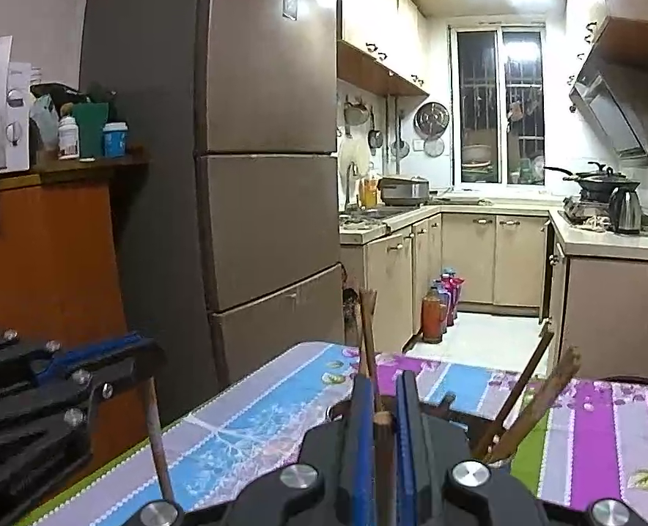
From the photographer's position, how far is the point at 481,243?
2992mm

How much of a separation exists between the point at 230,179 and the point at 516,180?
2946 mm

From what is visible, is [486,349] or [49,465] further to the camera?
[486,349]

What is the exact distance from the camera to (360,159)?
3.063 metres

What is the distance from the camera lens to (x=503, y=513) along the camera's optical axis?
0.062 m

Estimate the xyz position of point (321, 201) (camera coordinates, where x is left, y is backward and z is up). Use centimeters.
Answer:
(0.9, -131.7, 18.2)

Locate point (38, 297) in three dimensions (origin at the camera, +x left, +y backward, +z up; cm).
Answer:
(61.5, -81.8, -6.6)

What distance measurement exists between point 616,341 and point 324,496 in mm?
1777

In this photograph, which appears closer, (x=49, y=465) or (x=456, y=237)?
(x=49, y=465)

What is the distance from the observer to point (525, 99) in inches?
124.48

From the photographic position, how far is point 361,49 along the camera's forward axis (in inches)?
80.80

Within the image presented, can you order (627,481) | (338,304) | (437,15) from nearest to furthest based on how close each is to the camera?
(627,481)
(338,304)
(437,15)

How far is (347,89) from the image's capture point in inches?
111.08

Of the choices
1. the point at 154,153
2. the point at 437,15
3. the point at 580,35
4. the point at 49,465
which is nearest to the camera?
the point at 49,465

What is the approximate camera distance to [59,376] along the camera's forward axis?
0.508ft

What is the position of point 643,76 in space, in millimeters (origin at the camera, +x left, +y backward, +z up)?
(-1548, -1675, 964)

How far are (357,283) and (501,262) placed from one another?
1.527m

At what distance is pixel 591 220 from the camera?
182.0 centimetres

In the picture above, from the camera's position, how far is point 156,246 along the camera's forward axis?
3.483 feet

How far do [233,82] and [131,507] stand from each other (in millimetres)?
861

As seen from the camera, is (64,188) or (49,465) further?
(64,188)

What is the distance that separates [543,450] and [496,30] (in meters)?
3.554

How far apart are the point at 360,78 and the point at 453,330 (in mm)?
1752
